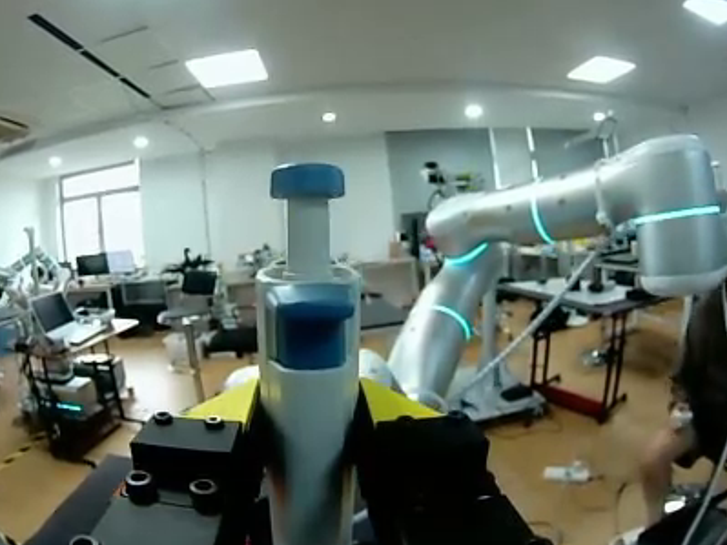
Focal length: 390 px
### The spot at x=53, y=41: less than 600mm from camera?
no

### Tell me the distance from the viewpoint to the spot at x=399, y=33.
257.3cm

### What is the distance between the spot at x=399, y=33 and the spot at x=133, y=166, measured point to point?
430.2cm

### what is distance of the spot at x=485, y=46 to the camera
283.0cm

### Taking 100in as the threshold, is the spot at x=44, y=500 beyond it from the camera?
no

